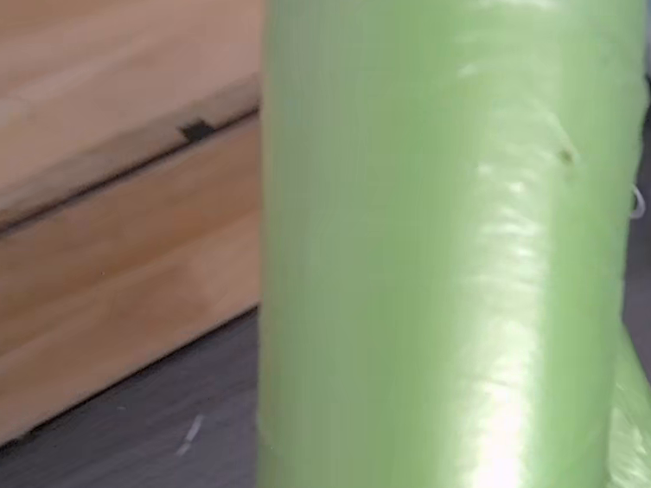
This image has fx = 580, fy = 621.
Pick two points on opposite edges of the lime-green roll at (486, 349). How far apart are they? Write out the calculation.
True span ~ 3.9 cm
Edges: (260, 345), (615, 352)
Apparent span = sqrt((615 - 260)**2 + (352 - 345)**2) = 355 px
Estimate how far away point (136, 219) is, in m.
0.353
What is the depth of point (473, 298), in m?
0.055
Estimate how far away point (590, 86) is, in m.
0.060
